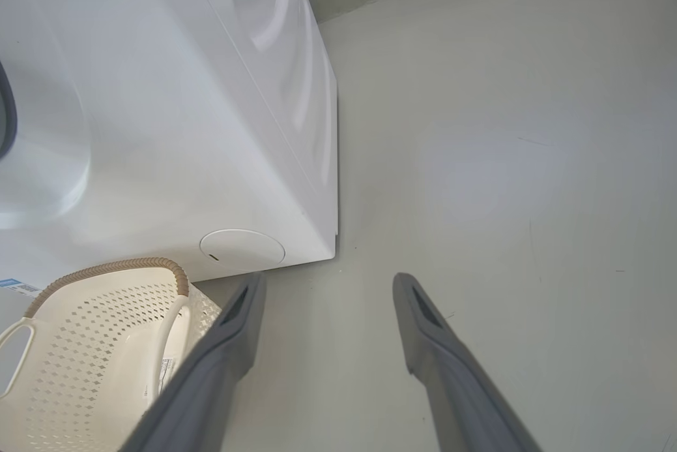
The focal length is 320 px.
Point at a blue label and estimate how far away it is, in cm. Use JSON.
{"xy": [10, 282], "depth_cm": 50.6}
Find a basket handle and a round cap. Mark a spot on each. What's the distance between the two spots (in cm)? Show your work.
Basket handle: pixel (0, 355), depth ≈ 41.6 cm
Round cap: pixel (241, 246), depth ≈ 40.0 cm
Difference in the image plane ≈ 37.4 cm
Depth difference = 41.6 - 40.0 = 1.6 cm
Distance = sqrt(difference in the image plane^2 + depth difference^2) = sqrt(37.4^2 + 1.6^2) = 37.4 cm
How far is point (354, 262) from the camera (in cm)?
43.6
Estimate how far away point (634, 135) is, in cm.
37.7
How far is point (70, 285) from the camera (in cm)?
43.5
